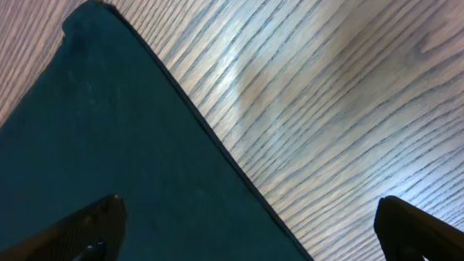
Estimate how much forward motion is left before the fingertips draw level with the dark fabric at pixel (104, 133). Roughly is fine. Reply in plain English.
Roughly 13 centimeters ahead of the tips.

Tell me the sideways distance I'd have to cover to line up with the dark fabric. Roughly is fine. Reply in plain English.
It's 12 centimeters left.

